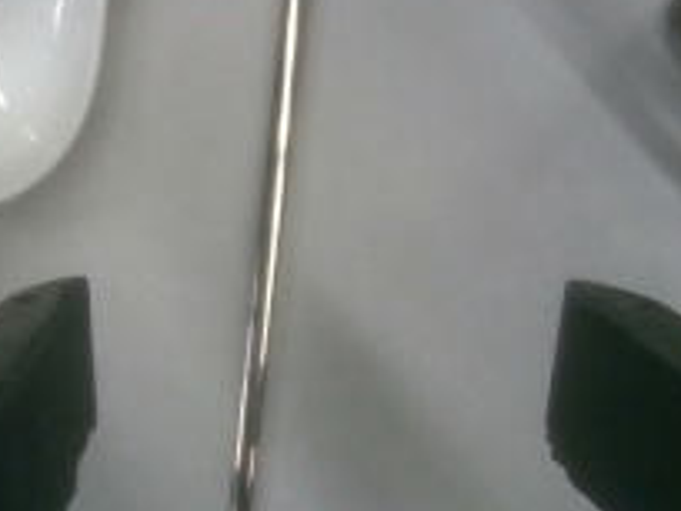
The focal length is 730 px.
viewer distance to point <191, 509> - 15 cm
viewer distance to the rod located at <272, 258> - 16 cm
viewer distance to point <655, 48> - 18 cm
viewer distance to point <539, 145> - 17 cm
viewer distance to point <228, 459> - 15 cm
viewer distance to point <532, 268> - 17 cm
